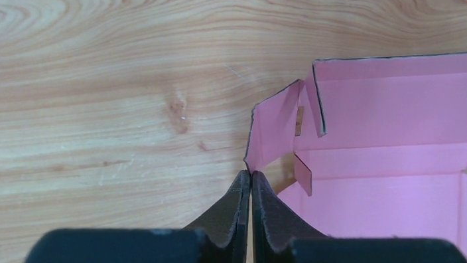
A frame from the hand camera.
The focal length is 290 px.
### Do I correct left or right to get aligned with the pink cardboard at column 412, row 119?
right

### Distance of the pink cardboard at column 412, row 119 from the lens? [cm]
17.6

